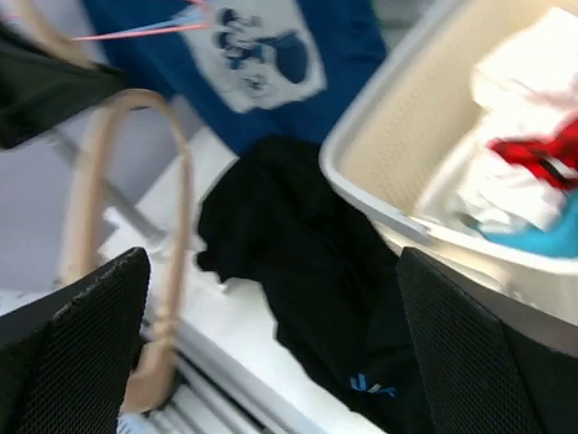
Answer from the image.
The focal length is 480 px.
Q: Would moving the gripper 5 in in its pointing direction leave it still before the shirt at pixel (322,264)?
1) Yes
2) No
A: 1)
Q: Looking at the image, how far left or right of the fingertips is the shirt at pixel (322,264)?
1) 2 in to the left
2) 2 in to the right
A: 2)
